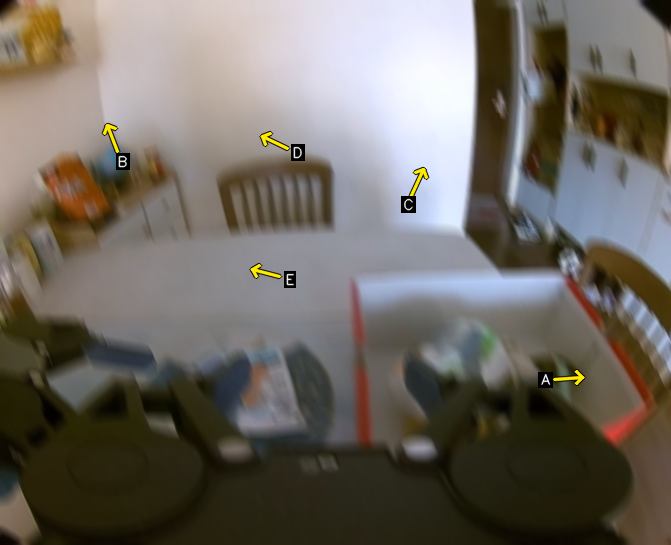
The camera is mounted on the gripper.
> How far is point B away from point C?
about 1482 mm
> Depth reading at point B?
about 1050 mm
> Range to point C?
about 1217 mm
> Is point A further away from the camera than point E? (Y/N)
N
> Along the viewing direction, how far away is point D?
about 1146 mm
